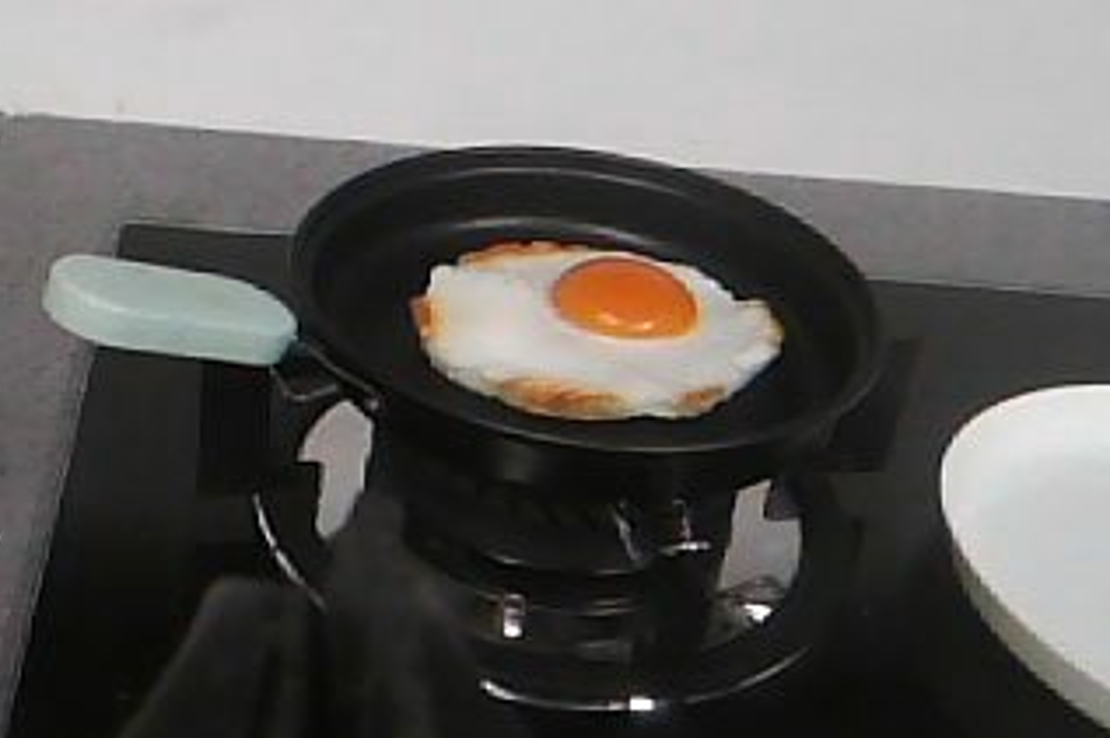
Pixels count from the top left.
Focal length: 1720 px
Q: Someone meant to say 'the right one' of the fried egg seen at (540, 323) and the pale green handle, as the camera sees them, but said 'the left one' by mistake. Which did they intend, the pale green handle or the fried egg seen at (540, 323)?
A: the fried egg
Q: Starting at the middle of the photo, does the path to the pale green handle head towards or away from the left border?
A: towards
